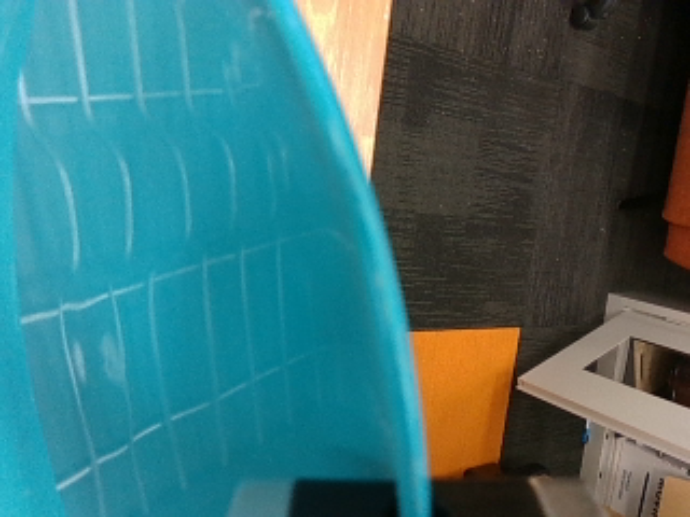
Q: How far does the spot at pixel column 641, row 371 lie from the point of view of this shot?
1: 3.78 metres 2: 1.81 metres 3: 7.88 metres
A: 2
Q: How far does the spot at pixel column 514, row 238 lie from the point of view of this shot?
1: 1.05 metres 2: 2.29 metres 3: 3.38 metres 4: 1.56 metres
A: 4
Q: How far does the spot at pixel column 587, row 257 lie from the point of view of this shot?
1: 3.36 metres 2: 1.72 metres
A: 2
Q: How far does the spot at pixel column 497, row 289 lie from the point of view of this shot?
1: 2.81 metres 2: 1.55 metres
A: 2
